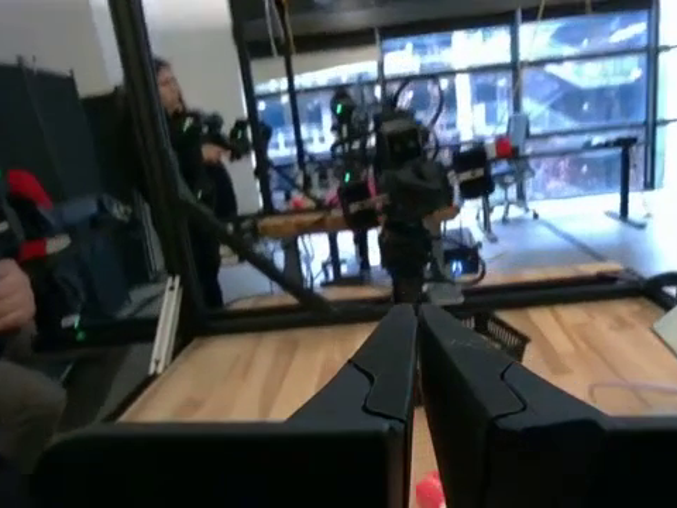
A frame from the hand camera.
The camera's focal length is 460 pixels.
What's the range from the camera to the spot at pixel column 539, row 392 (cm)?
6.3 cm
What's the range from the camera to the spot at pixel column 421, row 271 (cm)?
70.7 cm
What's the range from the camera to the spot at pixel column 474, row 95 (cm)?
367.4 cm
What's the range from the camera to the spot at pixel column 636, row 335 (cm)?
56.6 cm
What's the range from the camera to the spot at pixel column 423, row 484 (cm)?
35.5 cm
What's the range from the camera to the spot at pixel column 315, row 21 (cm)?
371.4 cm
